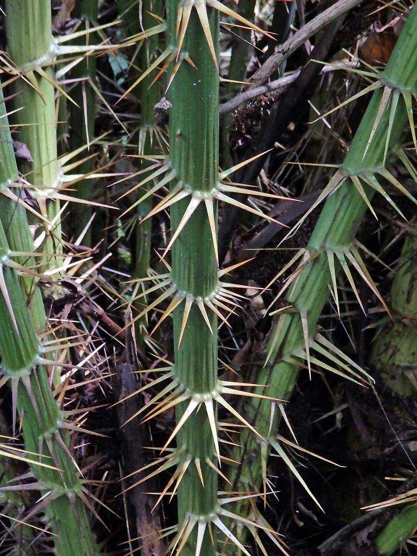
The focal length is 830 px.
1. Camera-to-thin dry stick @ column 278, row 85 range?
87.0 cm
